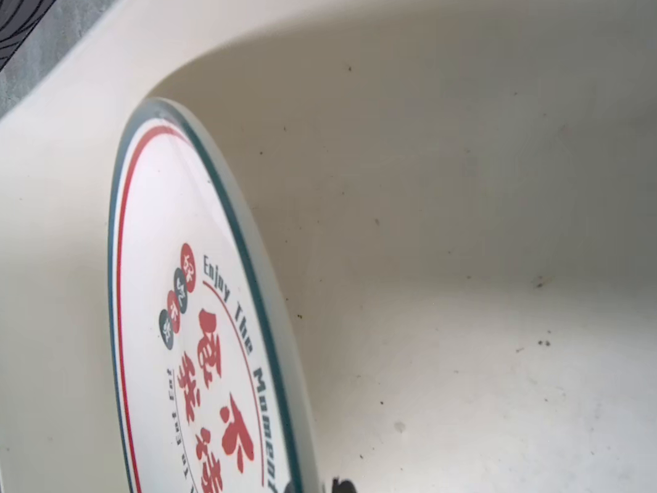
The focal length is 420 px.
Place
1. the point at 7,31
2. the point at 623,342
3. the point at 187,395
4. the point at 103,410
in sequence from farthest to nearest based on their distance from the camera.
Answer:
1. the point at 7,31
2. the point at 103,410
3. the point at 187,395
4. the point at 623,342

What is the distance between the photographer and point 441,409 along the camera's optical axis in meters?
0.135

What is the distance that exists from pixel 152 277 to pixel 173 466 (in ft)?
0.272

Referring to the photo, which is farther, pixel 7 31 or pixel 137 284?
pixel 7 31

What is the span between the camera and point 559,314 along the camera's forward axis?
0.373 feet

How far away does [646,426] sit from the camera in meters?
0.104

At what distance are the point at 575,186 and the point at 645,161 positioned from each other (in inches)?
0.58

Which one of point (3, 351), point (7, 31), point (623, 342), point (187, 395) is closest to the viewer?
point (623, 342)

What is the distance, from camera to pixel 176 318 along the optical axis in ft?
0.552

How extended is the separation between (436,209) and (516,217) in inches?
0.92

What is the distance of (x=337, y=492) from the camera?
84 millimetres

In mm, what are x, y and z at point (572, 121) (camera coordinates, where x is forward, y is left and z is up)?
(109, -62, 30)

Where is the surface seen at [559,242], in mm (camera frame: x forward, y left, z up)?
(112, -61, 1)

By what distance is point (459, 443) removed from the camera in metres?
0.132

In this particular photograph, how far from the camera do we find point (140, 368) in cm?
19.8

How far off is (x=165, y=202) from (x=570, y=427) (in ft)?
0.479

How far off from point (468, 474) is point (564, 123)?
3.97 inches

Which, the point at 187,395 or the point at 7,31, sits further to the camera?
the point at 7,31

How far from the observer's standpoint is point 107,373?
0.229m

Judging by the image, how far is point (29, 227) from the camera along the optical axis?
203mm

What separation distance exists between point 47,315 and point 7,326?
0.018 m

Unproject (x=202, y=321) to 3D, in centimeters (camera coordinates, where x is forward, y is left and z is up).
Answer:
(15.0, 4.6, -2.6)

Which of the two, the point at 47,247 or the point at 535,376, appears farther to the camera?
the point at 47,247
